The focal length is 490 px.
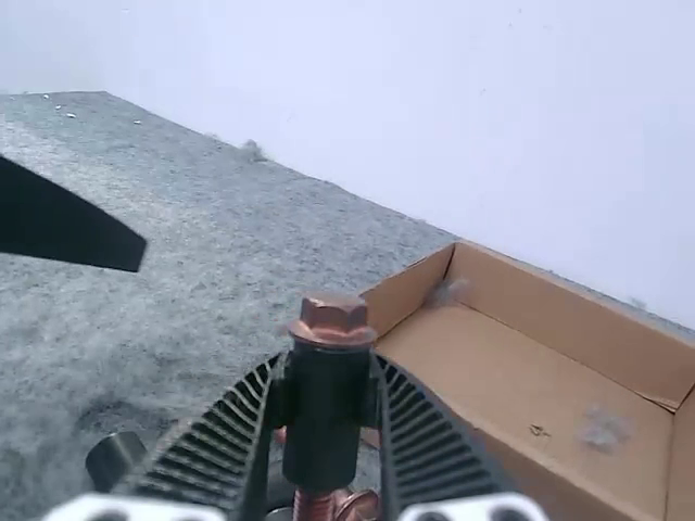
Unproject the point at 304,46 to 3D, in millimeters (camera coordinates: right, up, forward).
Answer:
(-34, 184, 431)

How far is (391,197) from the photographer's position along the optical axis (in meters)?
0.435

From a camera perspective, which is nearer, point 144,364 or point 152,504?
point 152,504

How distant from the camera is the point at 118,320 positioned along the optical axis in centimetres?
24.0

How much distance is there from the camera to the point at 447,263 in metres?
0.312

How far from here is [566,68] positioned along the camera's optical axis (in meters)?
0.341

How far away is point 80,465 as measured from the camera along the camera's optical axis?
0.173 metres

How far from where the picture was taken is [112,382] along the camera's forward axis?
20.7 cm

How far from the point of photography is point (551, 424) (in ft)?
0.762

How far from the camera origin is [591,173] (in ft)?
1.179

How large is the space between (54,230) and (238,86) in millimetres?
389

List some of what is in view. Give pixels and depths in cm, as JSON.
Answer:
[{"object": "box", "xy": [543, 370], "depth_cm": 26.9}, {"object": "black sleeve", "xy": [324, 417], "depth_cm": 11.4}]

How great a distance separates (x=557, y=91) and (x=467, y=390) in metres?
0.229

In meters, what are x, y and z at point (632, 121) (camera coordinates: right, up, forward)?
(0.197, 0.093, 0.336)

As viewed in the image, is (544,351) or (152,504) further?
(544,351)

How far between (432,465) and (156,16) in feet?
1.792

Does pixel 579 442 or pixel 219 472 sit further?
pixel 579 442

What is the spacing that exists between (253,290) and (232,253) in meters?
0.043
